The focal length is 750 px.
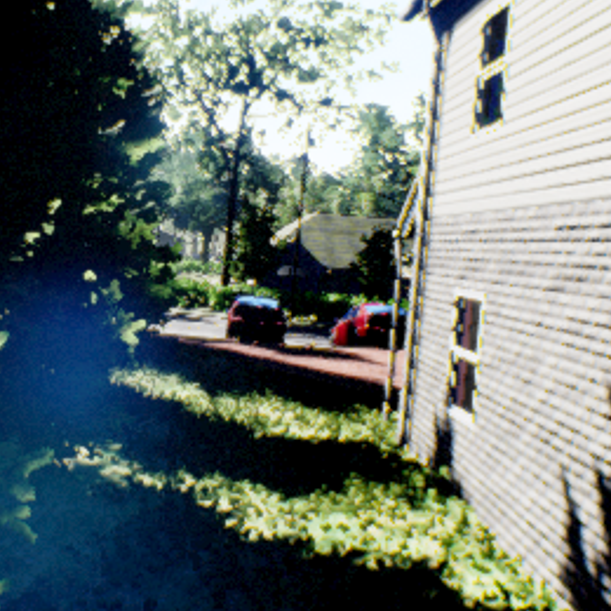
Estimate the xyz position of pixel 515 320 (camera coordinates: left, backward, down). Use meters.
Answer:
(-2.06, -8.59, 0.12)

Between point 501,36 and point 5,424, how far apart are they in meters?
9.27

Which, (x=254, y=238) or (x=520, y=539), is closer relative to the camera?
(x=520, y=539)

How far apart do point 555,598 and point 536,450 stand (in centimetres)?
127

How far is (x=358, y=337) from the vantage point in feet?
82.8

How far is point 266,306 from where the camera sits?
2538 cm

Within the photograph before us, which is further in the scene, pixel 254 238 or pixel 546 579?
pixel 254 238

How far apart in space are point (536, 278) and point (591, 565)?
2655mm

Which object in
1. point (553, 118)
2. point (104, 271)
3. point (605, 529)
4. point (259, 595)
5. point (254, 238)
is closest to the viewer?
point (605, 529)

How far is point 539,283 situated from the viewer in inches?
319

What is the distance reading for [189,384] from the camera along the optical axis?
52.3ft

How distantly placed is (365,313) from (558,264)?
17.5 meters

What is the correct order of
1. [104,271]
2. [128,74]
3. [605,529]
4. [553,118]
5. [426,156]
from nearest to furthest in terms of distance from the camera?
1. [605,529]
2. [553,118]
3. [104,271]
4. [426,156]
5. [128,74]

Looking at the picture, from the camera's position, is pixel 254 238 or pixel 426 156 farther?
pixel 254 238

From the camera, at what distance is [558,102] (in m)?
7.96

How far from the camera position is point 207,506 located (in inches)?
378

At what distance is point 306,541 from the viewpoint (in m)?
8.50

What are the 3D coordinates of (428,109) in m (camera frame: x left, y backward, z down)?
(-1.80, -12.22, -3.07)

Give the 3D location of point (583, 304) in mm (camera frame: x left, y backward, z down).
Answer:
(-2277, -7244, -48)

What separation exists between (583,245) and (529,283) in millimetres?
1069

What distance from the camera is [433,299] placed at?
1133 centimetres

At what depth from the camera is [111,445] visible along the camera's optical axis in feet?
38.5

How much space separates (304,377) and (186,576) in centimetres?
890
